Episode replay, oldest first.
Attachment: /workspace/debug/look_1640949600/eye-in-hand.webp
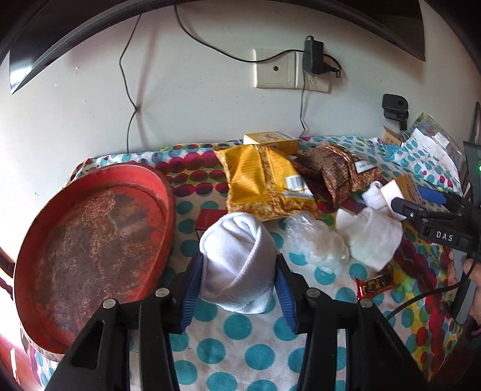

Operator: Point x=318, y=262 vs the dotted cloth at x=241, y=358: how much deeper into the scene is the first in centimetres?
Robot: ~4.4 centimeters
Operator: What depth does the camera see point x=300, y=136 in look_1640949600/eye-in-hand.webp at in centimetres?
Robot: ~40.2 centimeters
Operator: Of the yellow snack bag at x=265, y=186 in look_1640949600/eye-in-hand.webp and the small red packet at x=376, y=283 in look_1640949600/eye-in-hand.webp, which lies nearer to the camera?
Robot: the small red packet
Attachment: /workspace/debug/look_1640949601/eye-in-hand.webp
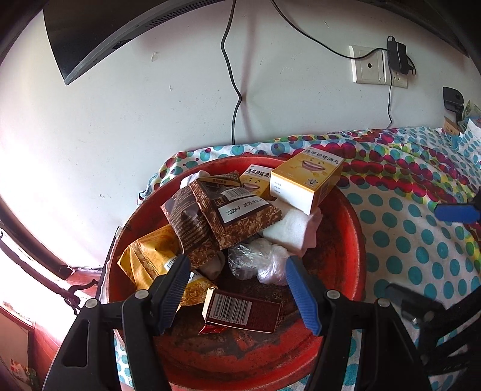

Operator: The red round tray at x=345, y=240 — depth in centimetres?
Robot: ~17.6 centimeters
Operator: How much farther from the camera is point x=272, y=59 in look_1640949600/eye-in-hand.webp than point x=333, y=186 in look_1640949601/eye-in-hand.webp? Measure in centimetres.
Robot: 7.0 centimeters
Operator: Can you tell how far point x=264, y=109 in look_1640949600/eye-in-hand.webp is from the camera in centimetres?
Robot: ~34.7 centimeters
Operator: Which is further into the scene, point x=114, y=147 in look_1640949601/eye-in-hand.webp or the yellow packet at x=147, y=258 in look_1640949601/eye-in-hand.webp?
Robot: point x=114, y=147 in look_1640949601/eye-in-hand.webp
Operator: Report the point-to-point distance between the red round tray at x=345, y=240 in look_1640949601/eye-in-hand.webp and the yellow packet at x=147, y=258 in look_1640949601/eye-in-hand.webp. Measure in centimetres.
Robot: ~22.6 centimeters
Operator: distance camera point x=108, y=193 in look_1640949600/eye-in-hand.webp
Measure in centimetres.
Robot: ~27.9 centimeters
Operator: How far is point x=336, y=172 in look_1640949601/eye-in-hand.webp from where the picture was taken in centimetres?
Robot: ~18.6 centimeters
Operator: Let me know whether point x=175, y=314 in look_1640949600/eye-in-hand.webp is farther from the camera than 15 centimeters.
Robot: no
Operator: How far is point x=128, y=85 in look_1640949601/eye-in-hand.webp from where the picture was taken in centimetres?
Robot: ~26.7 centimeters
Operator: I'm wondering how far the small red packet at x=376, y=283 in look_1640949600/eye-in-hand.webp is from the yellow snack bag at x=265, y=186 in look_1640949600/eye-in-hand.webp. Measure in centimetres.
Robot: ~17.2 centimeters
